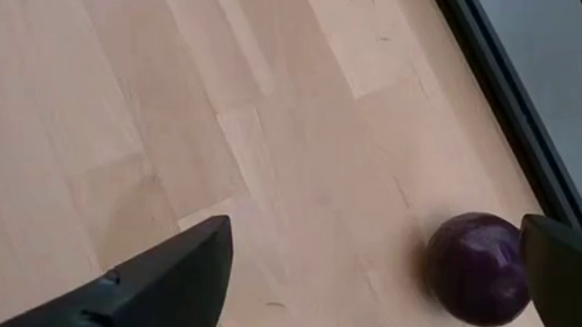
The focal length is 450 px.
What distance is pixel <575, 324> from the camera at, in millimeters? 80mm
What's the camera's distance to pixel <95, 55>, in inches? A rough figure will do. 12in
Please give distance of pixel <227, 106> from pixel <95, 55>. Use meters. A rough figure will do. 0.09m
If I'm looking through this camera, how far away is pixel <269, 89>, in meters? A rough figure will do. 0.31m
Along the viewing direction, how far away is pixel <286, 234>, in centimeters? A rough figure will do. 29cm
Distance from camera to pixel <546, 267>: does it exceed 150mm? No
